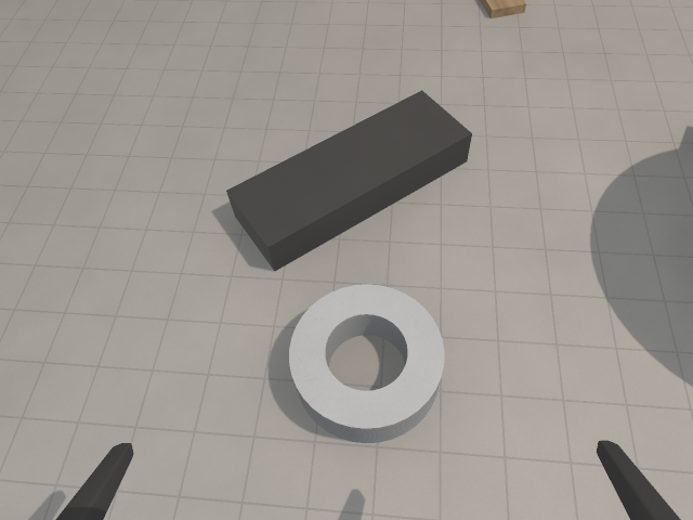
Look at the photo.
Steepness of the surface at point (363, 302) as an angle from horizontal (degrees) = 0
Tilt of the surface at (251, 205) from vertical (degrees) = 90
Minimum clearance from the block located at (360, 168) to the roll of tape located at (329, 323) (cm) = 3.4
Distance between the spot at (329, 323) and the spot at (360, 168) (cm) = 8.2
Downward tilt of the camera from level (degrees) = 57
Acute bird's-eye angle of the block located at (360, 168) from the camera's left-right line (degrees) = 34
